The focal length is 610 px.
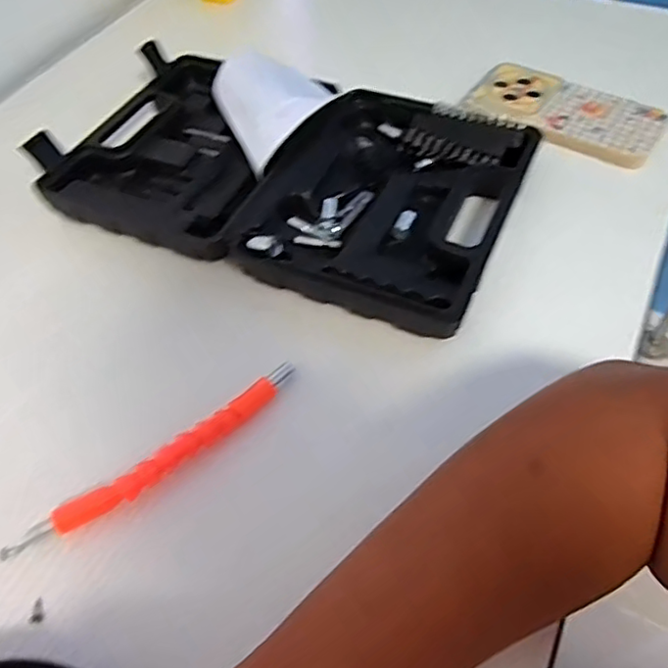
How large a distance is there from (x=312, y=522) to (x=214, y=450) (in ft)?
0.225

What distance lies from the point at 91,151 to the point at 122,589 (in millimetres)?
339

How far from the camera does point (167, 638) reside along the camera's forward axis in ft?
0.953

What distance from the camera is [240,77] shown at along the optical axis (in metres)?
0.501

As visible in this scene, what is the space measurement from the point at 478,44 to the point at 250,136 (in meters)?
0.469

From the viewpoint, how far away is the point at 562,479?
9.24 inches

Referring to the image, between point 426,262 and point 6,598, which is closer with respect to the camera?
point 6,598

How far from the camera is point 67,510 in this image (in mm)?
325

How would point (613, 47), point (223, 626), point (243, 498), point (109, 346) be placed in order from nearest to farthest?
point (223, 626) → point (243, 498) → point (109, 346) → point (613, 47)

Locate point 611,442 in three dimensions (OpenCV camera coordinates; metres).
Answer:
(0.107, 0.042, 0.237)

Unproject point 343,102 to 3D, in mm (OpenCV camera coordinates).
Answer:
(8, -193, 511)

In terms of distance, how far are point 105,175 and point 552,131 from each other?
371 millimetres

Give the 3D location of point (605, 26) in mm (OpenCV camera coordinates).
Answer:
(304, -344, 687)

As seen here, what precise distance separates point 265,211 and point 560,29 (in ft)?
1.671

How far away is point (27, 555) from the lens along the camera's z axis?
12.86 inches

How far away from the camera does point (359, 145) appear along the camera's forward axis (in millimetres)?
498

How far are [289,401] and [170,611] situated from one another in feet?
0.424

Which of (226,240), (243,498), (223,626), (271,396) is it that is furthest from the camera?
(226,240)

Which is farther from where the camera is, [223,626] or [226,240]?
[226,240]

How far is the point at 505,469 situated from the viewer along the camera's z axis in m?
0.238

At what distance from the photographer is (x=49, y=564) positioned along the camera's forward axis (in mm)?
324

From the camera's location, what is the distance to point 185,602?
0.987ft

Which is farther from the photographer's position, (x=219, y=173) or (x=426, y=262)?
(x=219, y=173)
